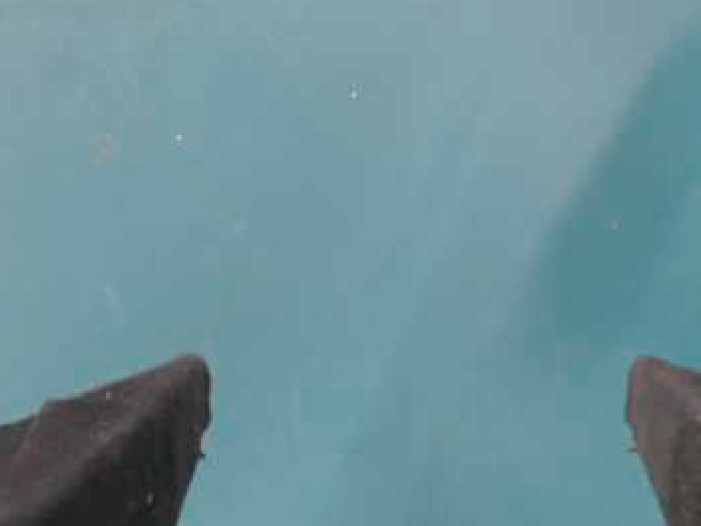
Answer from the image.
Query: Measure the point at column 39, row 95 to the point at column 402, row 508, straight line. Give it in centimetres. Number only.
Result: 8.7
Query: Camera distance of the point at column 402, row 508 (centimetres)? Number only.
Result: 20.7
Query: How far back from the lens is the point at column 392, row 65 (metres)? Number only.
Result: 0.220
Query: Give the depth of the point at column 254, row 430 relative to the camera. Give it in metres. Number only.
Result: 0.205
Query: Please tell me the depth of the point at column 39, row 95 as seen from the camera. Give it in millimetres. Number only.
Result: 208
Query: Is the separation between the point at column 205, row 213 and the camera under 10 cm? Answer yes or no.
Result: No.
